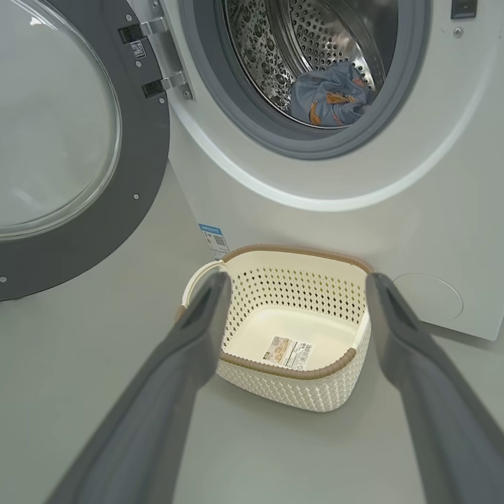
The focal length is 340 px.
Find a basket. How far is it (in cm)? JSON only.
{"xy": [295, 340], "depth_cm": 64.2}
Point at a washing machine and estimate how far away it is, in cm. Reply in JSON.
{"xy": [22, 103], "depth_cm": 39.6}
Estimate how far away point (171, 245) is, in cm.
98.9
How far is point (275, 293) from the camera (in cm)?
68.7
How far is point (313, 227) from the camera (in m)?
0.57
